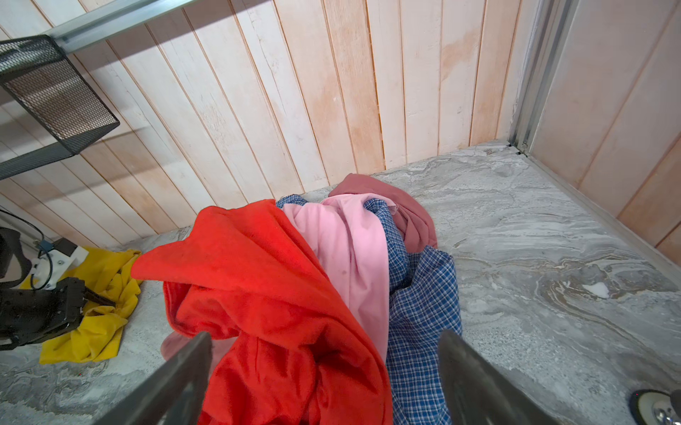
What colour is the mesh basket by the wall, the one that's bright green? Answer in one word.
Black
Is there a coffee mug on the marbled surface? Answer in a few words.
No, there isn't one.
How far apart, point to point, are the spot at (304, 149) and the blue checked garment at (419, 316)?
14.9 inches
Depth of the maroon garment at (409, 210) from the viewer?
15.5 inches
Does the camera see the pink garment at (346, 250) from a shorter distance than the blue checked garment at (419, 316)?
no
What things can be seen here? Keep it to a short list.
Pile of clothes or cloths, yellow cloth, black mesh basket, black device with a cable, gripper fingers
